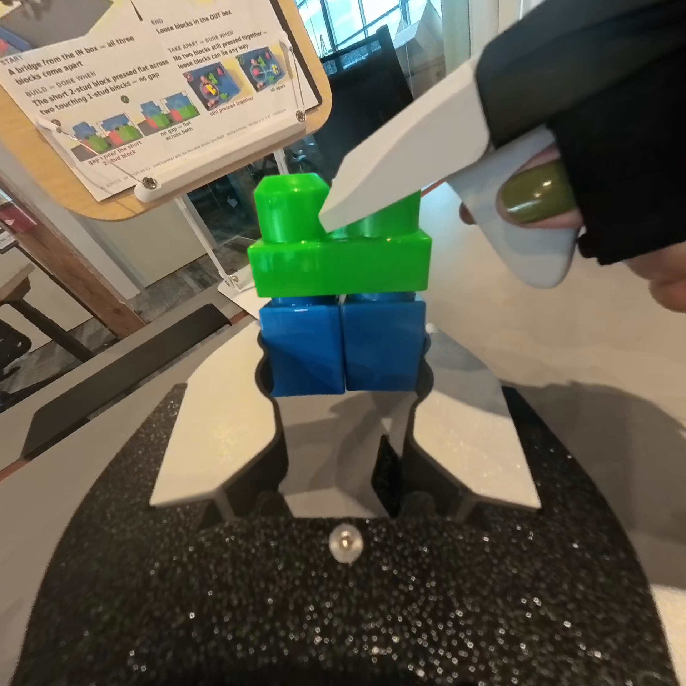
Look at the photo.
camera to the surface at (525, 251) distance pls
A rough figure will do.
=> ~3 inches
Which one is closer up, the surface at (682, 497) or the surface at (239, 492)?
=> the surface at (239, 492)
distance camera the surface at (54, 483)
A rough figure will do.
=> ~10 inches
